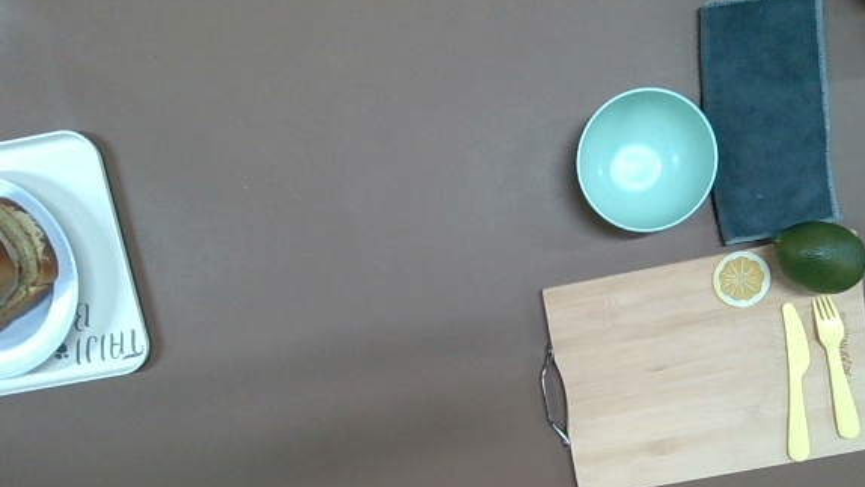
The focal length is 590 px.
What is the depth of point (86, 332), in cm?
64.2
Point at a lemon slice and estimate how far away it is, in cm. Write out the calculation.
Location: (742, 275)
Endpoints: (713, 279), (769, 279)
Size in pixels = 769 − 713 = 56 px
Real size ≈ 5.8 cm
Distance from the camera = focal length × real size ÷ size in pixels = 590 × 5.8 ÷ 56 = 61.1 cm
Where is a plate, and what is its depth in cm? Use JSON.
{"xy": [35, 335], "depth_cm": 64.5}
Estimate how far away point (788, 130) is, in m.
0.59
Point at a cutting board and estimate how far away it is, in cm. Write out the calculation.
Location: (674, 374)
Endpoints: (697, 259), (732, 472)
Size in pixels = √((732 − 697)² + (472 − 259)²) = 216 px
Real size ≈ 23.6 cm
Distance from the camera = focal length × real size ÷ size in pixels = 590 × 23.6 ÷ 216 = 64.5 cm
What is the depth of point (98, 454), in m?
0.66
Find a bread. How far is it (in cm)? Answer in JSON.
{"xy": [27, 260], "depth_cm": 57.7}
